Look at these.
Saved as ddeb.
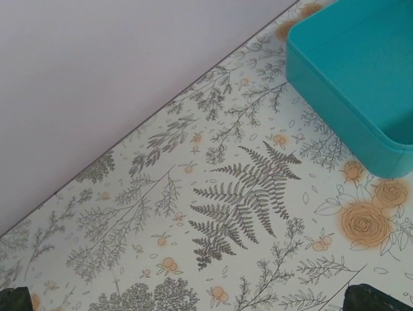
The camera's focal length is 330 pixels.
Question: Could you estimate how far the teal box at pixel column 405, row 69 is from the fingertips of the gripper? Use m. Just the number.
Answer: 0.398

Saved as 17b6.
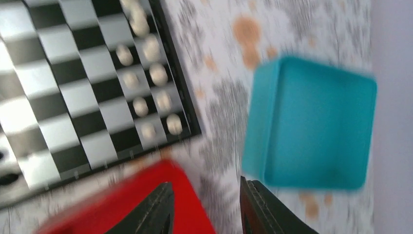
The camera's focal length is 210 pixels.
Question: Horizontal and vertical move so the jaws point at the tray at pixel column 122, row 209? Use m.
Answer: left 0.116, then down 0.150

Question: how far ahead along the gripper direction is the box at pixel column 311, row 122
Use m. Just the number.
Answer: 0.248

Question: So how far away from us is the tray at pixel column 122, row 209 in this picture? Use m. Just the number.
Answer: 0.268

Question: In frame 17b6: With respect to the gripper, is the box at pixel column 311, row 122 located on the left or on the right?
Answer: right

